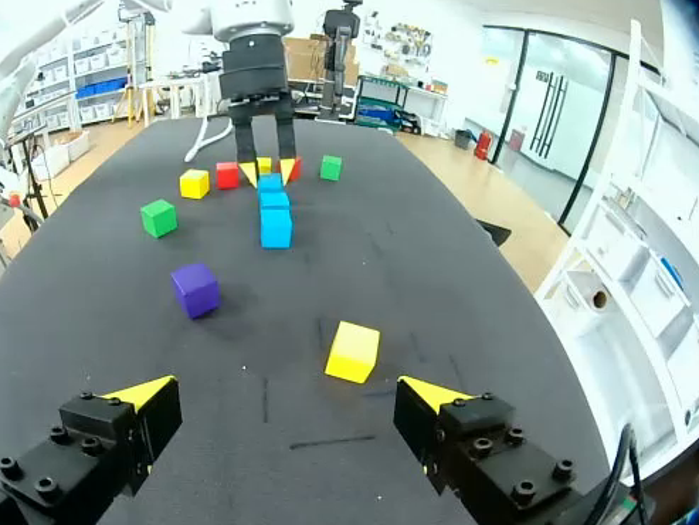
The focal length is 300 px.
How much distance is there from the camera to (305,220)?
0.363 meters

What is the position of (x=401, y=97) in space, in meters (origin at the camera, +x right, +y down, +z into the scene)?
(0.894, -2.518, 4.062)

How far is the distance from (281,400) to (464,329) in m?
0.186

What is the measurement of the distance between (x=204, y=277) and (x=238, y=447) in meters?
0.132

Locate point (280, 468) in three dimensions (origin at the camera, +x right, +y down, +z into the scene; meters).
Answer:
(-0.037, 0.126, 0.147)

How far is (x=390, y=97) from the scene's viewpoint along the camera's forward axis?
4.016m

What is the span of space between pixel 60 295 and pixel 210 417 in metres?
0.204

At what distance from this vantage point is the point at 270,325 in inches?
9.15

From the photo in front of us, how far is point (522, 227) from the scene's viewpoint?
2.479 metres

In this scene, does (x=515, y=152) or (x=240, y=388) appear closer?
(x=240, y=388)

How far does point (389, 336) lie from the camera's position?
251 millimetres

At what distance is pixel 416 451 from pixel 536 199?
4257 millimetres

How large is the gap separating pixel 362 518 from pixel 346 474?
0.107 feet

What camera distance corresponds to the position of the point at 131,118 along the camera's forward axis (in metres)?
2.839

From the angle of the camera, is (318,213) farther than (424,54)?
No

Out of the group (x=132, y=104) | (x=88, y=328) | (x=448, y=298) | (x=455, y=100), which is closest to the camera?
(x=88, y=328)

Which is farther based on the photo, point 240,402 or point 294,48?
point 294,48

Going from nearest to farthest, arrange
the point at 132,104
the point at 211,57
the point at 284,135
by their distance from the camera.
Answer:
the point at 284,135
the point at 211,57
the point at 132,104

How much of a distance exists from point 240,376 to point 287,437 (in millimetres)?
56

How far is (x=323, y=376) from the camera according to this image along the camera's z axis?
20.8 centimetres

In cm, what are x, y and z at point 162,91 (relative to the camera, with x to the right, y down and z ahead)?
(-225.1, -225.3, 280.2)

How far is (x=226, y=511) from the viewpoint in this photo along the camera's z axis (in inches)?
4.55

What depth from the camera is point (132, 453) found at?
0.164 feet
